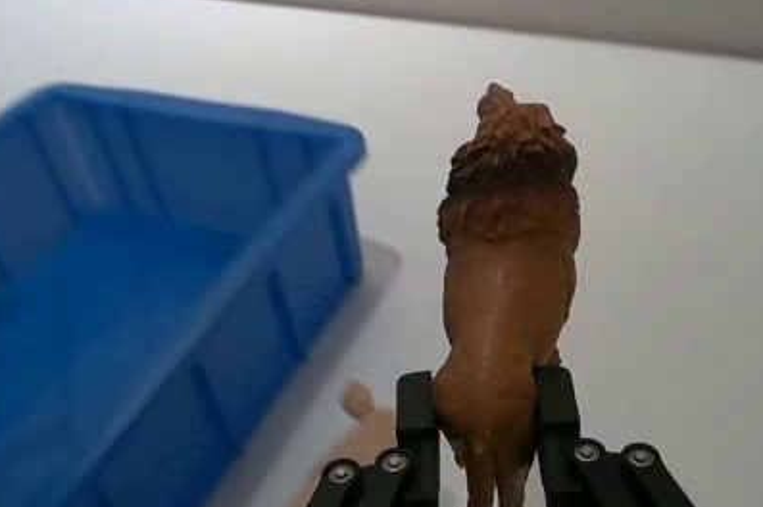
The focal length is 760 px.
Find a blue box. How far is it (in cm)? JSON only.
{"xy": [93, 290], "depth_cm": 35.0}
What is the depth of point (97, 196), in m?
0.39
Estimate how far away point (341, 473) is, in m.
0.14
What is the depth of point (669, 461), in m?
0.27
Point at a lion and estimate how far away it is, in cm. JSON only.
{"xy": [508, 214], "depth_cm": 16.9}
